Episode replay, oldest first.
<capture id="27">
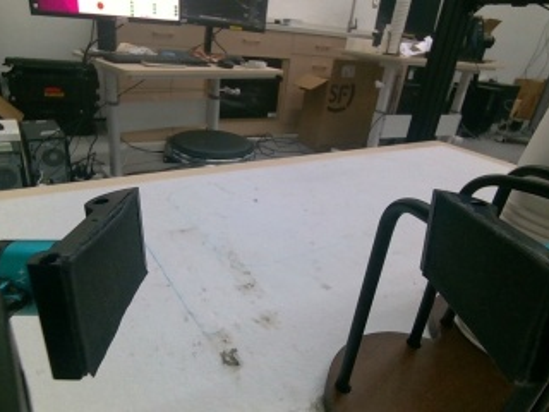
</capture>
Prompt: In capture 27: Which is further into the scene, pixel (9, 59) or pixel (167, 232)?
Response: pixel (9, 59)

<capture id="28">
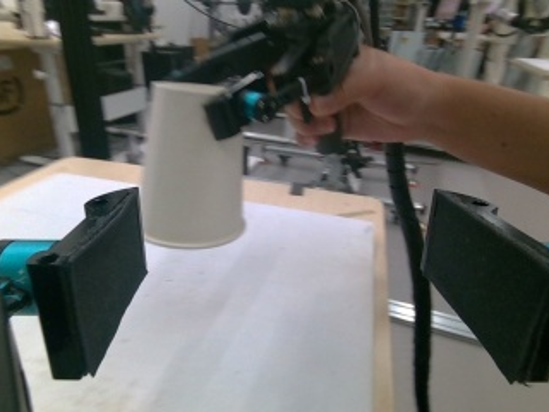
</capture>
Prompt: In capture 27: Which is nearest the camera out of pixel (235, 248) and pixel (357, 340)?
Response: pixel (357, 340)

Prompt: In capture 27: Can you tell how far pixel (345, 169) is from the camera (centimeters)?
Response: about 58.3 cm

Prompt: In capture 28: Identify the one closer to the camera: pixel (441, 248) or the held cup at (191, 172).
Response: pixel (441, 248)

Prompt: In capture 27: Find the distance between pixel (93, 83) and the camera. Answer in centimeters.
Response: about 243.6 cm

